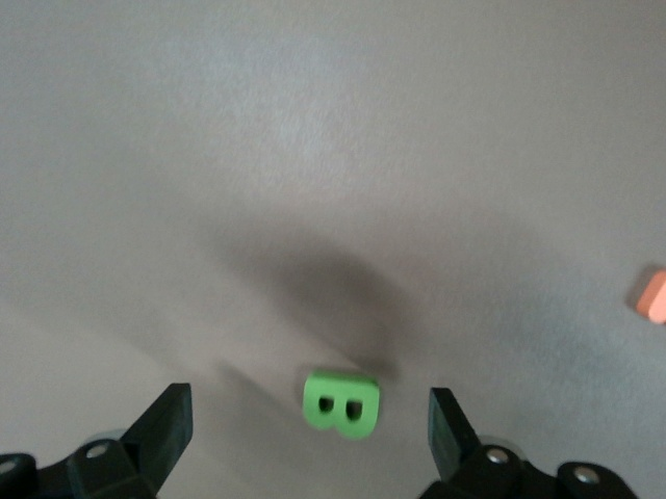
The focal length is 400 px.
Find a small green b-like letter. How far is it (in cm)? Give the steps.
Pixel: (340, 400)
Endpoints: (302, 401), (378, 410)
Size in the image = sqrt((378 - 302)^2 + (410 - 401)^2) = 77 px
Actual size: about 3.1 cm
Distance from the camera = focal length * actual size / size in the image = 400 * 3.1 / 77 = 16.1 cm
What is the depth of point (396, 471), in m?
0.177
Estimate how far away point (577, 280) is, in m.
0.160
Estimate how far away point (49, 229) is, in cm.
17.5
